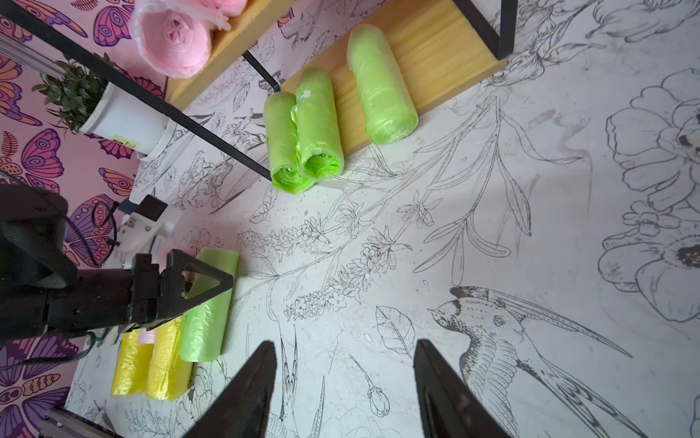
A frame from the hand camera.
1. Is it the spot at pixel [160, 102] or the spot at pixel [474, 65] that's farther from the camera?
That would be the spot at pixel [474, 65].
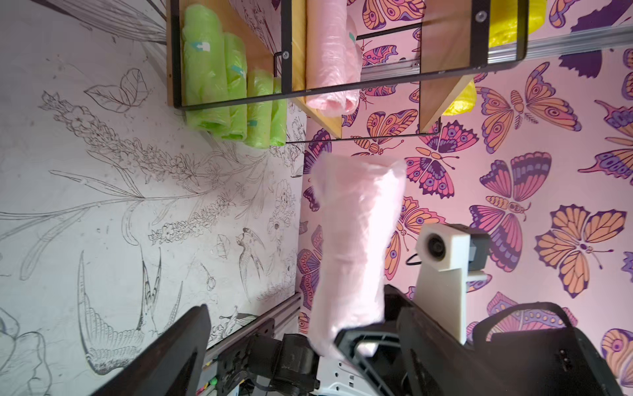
2. Is it the spot at pixel [442, 120] or the spot at pixel [170, 312] that's farther from the camera?
That would be the spot at pixel [442, 120].
